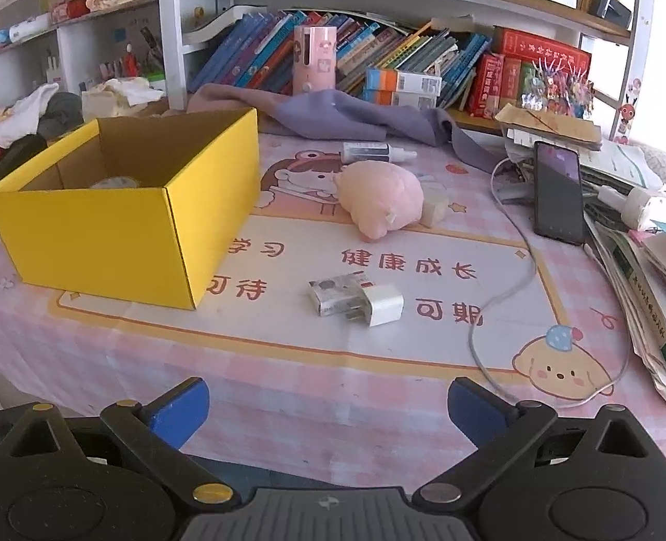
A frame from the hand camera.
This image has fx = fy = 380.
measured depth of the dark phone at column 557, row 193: 0.456 m.
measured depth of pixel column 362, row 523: 0.047 m.
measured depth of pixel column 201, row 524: 0.045 m.
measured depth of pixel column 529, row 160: 0.521 m.
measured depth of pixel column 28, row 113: 0.647 m.
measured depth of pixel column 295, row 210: 0.456 m.
